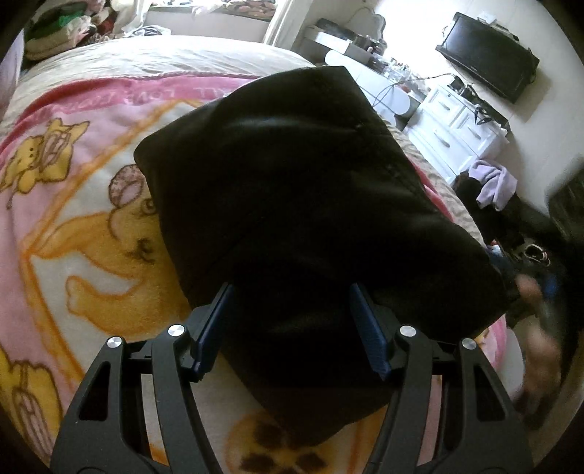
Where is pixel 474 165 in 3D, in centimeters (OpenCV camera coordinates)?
(102.0, -37.6, 90.9)

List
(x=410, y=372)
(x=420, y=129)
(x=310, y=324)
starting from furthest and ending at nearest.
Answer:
(x=420, y=129)
(x=310, y=324)
(x=410, y=372)

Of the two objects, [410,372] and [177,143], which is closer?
[410,372]

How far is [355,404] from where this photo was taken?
0.331 ft

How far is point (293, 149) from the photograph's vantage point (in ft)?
0.416

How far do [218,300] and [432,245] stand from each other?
114mm

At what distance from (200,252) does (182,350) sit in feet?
0.246

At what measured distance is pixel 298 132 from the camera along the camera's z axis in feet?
0.420

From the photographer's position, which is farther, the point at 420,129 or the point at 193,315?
the point at 420,129

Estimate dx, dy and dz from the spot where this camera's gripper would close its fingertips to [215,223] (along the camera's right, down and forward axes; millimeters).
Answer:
(-46, -40, 2)

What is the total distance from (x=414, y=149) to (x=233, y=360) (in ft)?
2.541

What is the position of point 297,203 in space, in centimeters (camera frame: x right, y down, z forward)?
(0.3, -1.6, 12.5)

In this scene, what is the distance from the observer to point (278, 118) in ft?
0.439

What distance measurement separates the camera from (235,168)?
0.435 ft

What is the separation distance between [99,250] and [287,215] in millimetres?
183

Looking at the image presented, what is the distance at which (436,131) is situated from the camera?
1102 mm

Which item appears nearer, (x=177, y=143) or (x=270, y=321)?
(x=270, y=321)

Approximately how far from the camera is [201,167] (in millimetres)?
139

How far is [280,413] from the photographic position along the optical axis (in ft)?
0.356

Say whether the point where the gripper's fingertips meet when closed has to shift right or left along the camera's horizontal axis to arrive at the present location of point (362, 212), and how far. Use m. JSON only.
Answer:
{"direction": "right", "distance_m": 0.038}

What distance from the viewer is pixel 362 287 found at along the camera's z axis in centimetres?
10.5

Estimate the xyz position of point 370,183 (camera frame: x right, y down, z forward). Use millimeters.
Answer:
(45, -28, 120)

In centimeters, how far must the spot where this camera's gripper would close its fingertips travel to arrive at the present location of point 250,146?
9.2

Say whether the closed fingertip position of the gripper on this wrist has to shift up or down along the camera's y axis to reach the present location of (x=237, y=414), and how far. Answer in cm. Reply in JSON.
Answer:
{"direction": "down", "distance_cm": 10.0}

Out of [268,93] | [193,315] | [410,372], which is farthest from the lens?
[268,93]

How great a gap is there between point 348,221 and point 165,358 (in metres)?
0.105

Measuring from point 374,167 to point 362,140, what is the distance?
0.061ft
